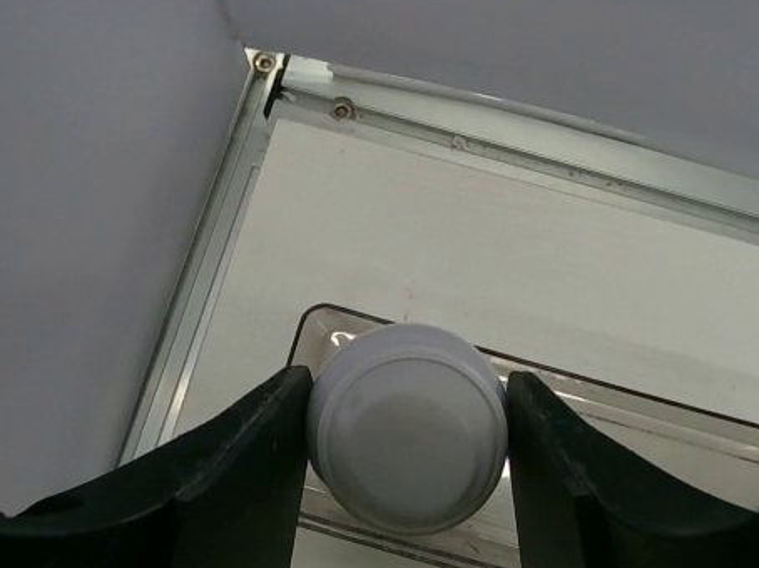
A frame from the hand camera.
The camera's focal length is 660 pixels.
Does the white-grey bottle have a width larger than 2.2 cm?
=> yes
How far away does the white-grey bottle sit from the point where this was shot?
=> 11.0 cm
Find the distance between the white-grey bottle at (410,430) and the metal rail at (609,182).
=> 26.4 cm
